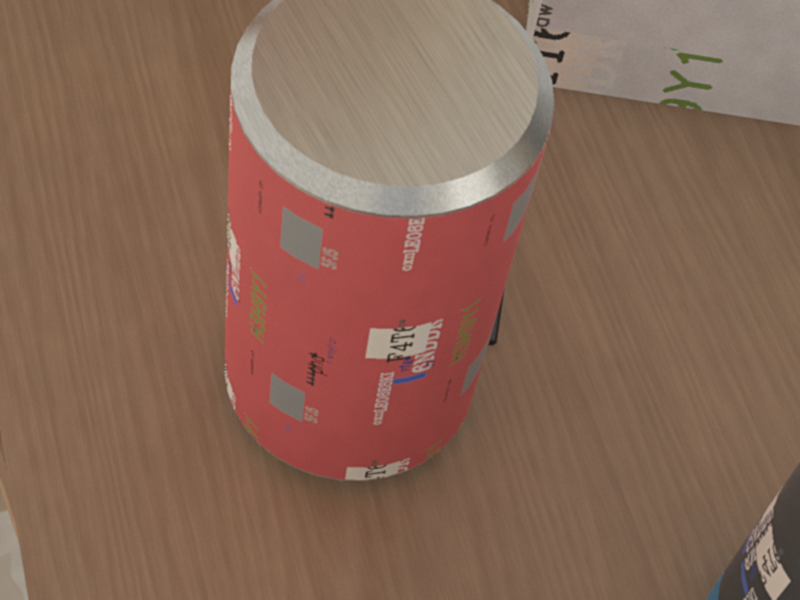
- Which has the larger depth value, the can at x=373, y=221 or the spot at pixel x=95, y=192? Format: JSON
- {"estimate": "spot at pixel x=95, y=192"}
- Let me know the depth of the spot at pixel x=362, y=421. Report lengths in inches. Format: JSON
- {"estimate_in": 14.4}
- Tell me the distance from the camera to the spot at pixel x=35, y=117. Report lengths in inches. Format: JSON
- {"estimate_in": 17.7}
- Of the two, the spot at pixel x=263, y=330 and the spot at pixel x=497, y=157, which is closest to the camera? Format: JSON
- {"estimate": "spot at pixel x=497, y=157"}
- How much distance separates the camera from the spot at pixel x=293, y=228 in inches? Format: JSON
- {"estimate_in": 12.2}
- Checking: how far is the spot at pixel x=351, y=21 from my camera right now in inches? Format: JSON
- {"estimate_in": 12.5}
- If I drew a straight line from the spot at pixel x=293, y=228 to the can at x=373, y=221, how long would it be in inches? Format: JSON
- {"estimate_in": 0.8}
